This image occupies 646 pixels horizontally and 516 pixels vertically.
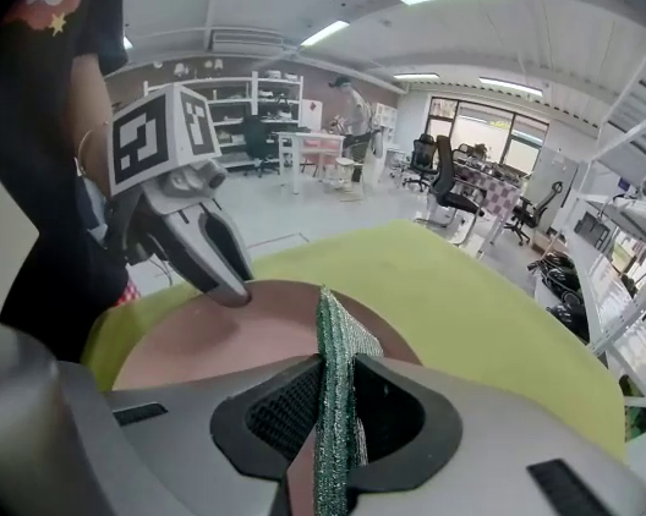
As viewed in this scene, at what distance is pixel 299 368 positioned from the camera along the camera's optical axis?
80mm

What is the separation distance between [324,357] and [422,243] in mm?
313

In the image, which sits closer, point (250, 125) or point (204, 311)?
point (204, 311)

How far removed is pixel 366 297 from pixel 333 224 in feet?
6.165

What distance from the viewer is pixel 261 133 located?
333.5 cm

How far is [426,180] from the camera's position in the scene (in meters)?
3.635

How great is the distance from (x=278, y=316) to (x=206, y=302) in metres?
0.073

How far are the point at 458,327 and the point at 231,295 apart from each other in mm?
255

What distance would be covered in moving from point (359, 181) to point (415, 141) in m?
1.883

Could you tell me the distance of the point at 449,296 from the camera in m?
0.223

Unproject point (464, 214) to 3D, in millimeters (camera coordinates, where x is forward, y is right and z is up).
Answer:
(2447, 2256, 728)

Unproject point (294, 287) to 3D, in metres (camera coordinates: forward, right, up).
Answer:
(0.183, -0.029, -0.030)

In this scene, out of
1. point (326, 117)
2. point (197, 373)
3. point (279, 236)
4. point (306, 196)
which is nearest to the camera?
point (197, 373)

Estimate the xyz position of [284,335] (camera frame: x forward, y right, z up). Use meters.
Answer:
(0.176, -0.040, -0.078)

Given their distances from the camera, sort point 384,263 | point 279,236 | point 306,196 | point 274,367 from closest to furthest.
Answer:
1. point 274,367
2. point 384,263
3. point 279,236
4. point 306,196

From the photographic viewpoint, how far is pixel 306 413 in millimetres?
78

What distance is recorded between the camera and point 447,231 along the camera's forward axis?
1.940 meters

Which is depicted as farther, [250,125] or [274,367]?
[250,125]

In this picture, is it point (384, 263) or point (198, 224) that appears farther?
point (384, 263)

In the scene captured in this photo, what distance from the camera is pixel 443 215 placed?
7.236ft

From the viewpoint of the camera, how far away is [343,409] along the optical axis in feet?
0.264

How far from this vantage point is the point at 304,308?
0.605 feet

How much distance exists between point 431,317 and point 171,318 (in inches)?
11.10
